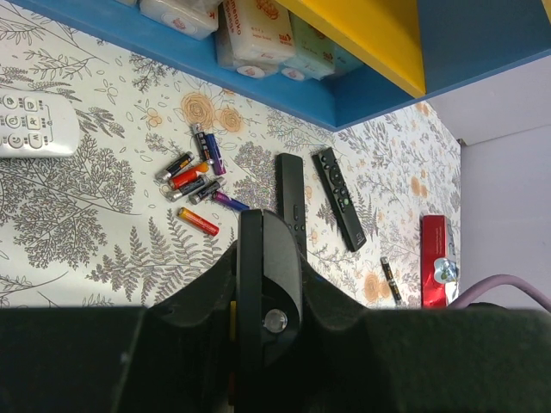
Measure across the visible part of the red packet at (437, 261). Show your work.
Actual span ≈ 6.1 cm
Opposite edges: (421, 261), (455, 261)
Apparent span = 455 − 421 = 34 px
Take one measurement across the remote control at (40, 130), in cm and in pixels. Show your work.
Actual span ≈ 4.5 cm
Opposite edges: (40, 92), (40, 157)
Apparent span = 157 − 92 = 65 px
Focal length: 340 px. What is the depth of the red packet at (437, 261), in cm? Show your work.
Depth = focal length × actual span / apparent span = 340 × 6.1 / 34 = 61.0 cm
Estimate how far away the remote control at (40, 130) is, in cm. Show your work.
Depth = focal length × actual span / apparent span = 340 × 4.5 / 65 = 23.5 cm
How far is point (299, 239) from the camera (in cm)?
40.3
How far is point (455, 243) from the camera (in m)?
0.785
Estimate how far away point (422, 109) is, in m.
0.751
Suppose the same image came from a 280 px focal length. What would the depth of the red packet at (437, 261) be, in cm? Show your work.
Depth = focal length × actual span / apparent span = 280 × 6.1 / 34 = 50.2 cm
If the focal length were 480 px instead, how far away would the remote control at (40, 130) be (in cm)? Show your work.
Depth = focal length × actual span / apparent span = 480 × 4.5 / 65 = 33.2 cm
